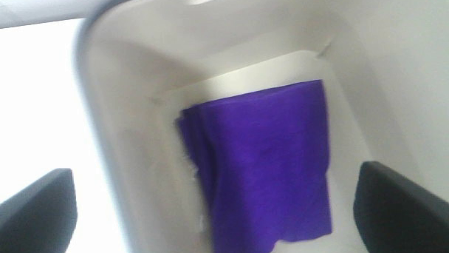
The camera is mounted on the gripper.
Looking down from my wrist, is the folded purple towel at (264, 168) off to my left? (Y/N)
N
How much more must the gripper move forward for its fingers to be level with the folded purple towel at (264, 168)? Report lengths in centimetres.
23.2 centimetres
